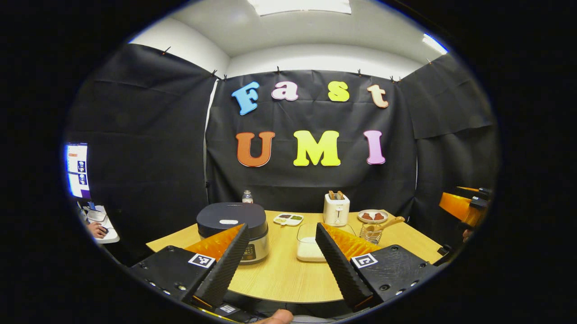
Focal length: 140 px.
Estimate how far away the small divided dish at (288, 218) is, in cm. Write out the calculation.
Actual size ≈ 15.5 cm
Edges: (273, 218), (302, 220)
Size in the image = √((302 − 273)² + (220 − 218)²) = 29 px
Distance = focal length × actual size ÷ size in the image = 140 × 15.5 ÷ 29 = 74.8 cm
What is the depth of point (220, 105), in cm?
109.1
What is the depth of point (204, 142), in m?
1.07
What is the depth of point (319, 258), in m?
0.34
